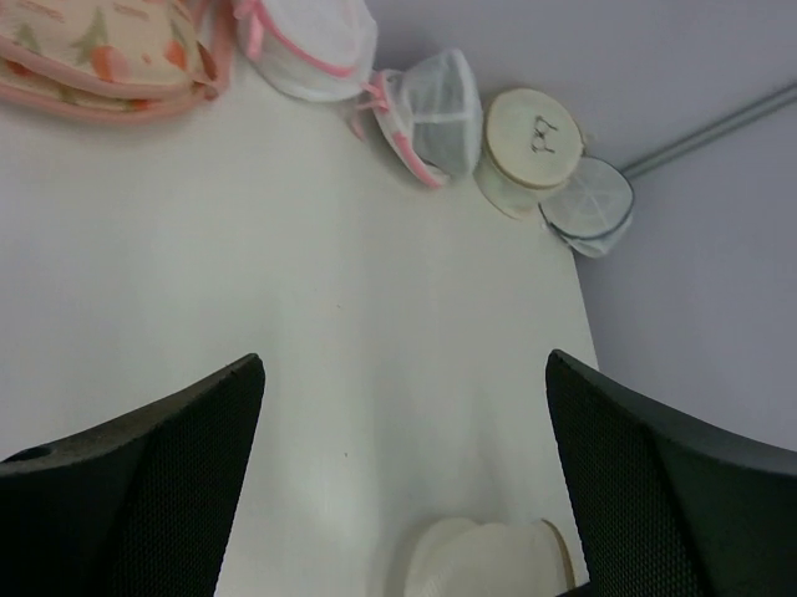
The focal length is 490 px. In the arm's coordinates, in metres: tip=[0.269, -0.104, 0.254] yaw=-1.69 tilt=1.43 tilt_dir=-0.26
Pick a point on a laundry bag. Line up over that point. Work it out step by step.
Laundry bag: pixel (311, 46)
Spot straight below the gripper: (133, 463)
Gap right in the picture ≈ 0.042 m
Gap up in the picture ≈ 0.373 m
Picture right, in the arm's axes = (cos(yaw), sin(yaw)) = (cos(-1.69), sin(-1.69)) = (-0.119, -0.993)
Picture up, in the arm's axes = (-sin(yaw), cos(yaw)) = (0.993, -0.119)
Move = gap right × picture right + gap up × picture up = 0.042 × (-0.119, -0.993) + 0.373 × (0.993, -0.119) = (0.365, -0.086) m
New position = tip + move = (0.269, -0.104) + (0.365, -0.086) = (0.634, -0.190) m
Distance to move = √(0.365² + (-0.086)²) = 0.375 m
Lined up before moving (within 0.02 m)? 0.375 ≥ 0.02, so no
